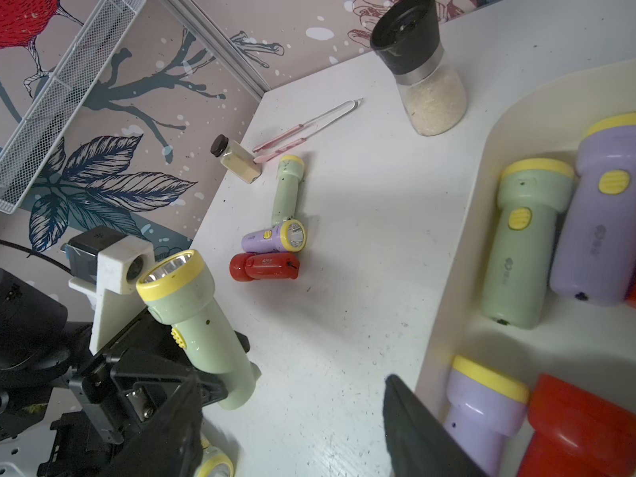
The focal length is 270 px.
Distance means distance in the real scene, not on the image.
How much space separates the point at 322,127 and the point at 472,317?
1.240 feet

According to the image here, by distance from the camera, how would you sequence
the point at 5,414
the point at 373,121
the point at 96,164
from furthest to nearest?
the point at 96,164 > the point at 373,121 > the point at 5,414

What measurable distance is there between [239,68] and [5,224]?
621 mm

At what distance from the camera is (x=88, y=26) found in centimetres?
45.3

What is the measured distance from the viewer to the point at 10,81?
0.440m

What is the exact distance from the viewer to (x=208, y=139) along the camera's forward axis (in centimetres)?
71.2

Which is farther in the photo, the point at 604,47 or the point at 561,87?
the point at 604,47

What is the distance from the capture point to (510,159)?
0.241 m

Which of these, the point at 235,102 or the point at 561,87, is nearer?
the point at 561,87

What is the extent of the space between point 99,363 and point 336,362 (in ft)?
0.736

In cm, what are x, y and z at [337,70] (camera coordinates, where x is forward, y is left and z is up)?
(54.9, -3.7, 31.9)

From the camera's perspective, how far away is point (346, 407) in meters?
0.284

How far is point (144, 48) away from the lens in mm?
573

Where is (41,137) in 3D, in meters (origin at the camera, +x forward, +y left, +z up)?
(0.445, 0.513, 0.175)

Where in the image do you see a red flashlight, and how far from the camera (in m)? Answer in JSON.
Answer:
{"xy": [264, 266], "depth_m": 0.391}

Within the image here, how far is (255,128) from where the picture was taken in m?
0.688

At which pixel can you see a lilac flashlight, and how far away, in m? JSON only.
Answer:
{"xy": [275, 239], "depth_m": 0.395}

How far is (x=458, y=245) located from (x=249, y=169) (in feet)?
1.495

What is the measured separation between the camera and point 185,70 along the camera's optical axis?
640 millimetres
